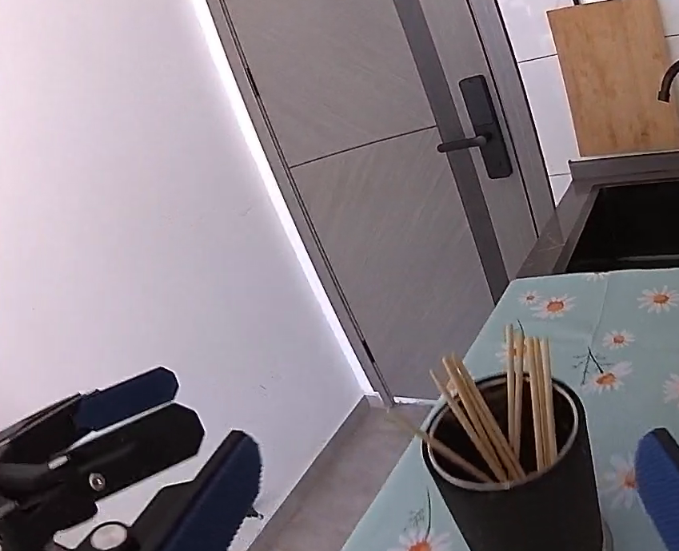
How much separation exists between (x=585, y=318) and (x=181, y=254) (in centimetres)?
125.4

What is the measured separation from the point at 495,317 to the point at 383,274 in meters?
0.995

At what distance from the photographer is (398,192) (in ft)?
4.860

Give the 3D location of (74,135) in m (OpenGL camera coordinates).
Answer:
(-0.797, 0.409, -1.256)

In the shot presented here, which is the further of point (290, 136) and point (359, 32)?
point (290, 136)

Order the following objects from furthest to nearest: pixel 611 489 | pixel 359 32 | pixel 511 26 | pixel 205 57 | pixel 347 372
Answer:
pixel 347 372 → pixel 205 57 → pixel 359 32 → pixel 511 26 → pixel 611 489

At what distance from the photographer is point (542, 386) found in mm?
306

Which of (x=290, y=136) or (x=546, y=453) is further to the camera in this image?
(x=290, y=136)

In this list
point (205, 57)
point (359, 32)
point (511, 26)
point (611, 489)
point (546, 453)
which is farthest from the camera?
point (205, 57)

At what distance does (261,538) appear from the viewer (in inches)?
62.92

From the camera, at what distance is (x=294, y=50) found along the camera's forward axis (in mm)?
1424

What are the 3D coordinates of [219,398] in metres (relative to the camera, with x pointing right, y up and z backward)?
(-0.415, -0.403, -1.588)

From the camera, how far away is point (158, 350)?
1.448m

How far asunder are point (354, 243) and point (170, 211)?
0.635 metres

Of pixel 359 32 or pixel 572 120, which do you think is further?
pixel 359 32

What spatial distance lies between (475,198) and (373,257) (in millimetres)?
461

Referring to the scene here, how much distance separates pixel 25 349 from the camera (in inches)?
45.07

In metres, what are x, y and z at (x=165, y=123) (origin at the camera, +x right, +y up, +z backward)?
(-0.582, 0.487, -1.475)

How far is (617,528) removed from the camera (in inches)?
12.70

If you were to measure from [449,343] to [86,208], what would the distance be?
1.278 m

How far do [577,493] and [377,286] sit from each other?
1.486 metres

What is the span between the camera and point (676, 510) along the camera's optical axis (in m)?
0.073

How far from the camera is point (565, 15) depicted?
2.952ft
